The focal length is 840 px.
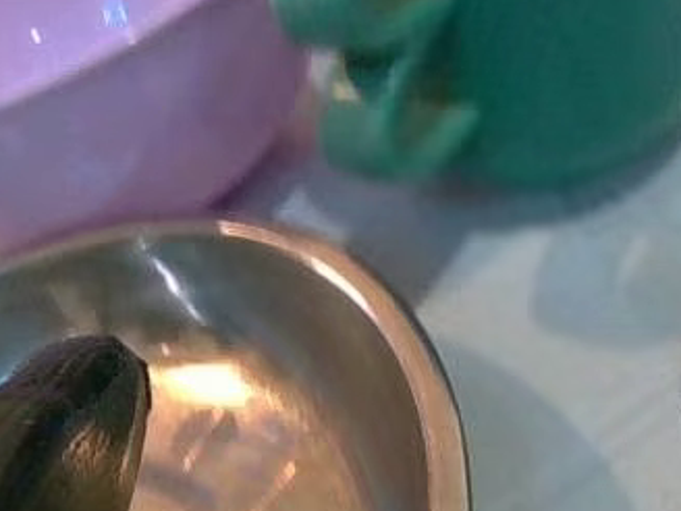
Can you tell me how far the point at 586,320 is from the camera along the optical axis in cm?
15.2

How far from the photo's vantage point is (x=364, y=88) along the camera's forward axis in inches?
5.42

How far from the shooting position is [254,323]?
6.16 inches

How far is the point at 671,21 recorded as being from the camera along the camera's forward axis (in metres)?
0.15

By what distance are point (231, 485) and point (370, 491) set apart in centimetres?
2.6

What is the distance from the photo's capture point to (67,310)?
175 millimetres

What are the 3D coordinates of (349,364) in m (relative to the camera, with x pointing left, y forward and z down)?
(-0.001, 0.136, 0.018)

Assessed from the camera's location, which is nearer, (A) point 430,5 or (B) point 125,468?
(B) point 125,468

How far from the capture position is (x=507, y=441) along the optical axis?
0.451 feet

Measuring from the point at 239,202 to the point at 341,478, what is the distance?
96mm

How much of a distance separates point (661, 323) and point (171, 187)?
4.08 inches

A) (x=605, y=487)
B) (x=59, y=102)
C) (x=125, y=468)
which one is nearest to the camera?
(x=125, y=468)

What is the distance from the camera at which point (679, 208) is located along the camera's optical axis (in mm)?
165

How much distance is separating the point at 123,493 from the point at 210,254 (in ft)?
0.24

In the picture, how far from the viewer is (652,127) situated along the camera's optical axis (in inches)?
6.55

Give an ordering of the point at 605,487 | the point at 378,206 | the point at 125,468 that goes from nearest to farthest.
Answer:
1. the point at 125,468
2. the point at 605,487
3. the point at 378,206

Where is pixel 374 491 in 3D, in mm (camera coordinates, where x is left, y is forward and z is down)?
(-5, 132, 38)

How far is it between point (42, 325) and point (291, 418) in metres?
0.06

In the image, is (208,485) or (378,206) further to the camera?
(378,206)

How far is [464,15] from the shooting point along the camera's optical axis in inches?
5.51

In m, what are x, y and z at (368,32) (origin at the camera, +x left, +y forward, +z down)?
(-0.004, 0.128, -0.033)

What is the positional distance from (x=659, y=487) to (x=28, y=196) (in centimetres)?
13.1

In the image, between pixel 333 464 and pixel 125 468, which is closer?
pixel 125 468
